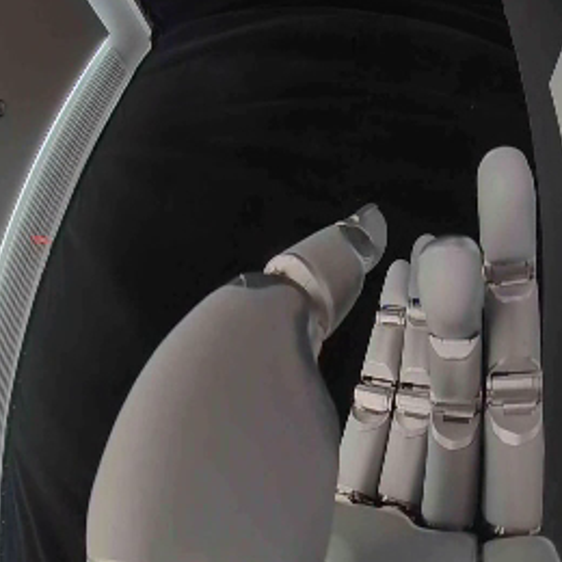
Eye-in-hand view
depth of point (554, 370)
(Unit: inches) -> 7.4 in
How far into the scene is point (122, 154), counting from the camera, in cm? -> 115.5 cm
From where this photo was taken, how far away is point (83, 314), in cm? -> 92.5 cm
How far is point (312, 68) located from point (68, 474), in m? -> 1.315 m
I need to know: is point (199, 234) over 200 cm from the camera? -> no
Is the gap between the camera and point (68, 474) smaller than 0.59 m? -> no
